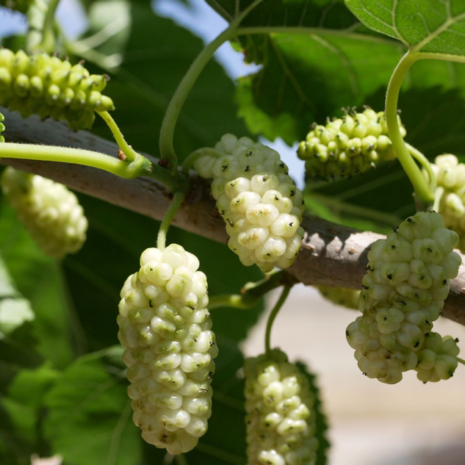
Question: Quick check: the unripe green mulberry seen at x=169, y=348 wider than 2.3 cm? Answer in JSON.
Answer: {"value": false}

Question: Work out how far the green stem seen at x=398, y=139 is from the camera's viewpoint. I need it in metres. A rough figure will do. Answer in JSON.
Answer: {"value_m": 0.14}

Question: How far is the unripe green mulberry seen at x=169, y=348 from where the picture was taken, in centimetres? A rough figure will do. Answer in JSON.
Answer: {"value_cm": 12}

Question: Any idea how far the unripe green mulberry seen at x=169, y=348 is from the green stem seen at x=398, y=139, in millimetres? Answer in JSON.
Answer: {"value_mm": 45}

